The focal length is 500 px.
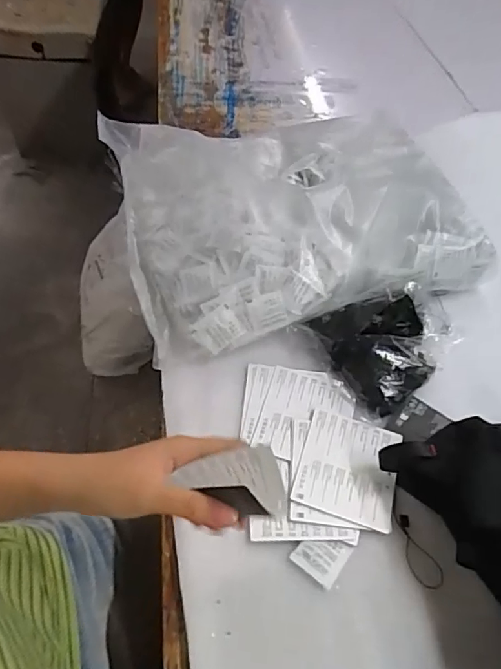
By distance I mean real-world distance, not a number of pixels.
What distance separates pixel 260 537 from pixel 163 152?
44.9 cm

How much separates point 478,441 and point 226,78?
2.711ft

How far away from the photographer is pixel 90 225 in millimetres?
1663

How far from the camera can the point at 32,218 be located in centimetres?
174.5

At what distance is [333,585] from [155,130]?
1.828 ft

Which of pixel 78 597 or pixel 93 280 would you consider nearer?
pixel 78 597

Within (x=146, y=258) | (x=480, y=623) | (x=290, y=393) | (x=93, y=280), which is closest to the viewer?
(x=480, y=623)

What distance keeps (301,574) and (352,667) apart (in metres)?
0.073

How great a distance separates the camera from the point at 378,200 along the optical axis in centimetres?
54.3

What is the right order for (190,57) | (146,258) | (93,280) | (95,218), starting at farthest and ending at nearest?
(95,218)
(93,280)
(190,57)
(146,258)

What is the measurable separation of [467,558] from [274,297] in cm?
29.2

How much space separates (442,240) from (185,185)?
0.310 metres

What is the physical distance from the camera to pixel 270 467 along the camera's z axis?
0.335 meters

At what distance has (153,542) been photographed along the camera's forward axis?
495 millimetres

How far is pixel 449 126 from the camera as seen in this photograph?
0.818 m

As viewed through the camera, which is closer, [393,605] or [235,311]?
[393,605]

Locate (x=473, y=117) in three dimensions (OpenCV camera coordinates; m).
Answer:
(0.373, -0.363, 0.812)

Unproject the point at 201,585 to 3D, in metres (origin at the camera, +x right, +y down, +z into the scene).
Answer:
(-0.039, 0.199, 0.401)

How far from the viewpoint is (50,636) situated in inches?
15.63

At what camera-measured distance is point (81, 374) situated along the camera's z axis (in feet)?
4.642

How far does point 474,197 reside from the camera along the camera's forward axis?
88.2cm

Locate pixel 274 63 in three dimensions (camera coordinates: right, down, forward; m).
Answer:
(0.049, -0.563, 1.013)

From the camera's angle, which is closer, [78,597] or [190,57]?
[78,597]
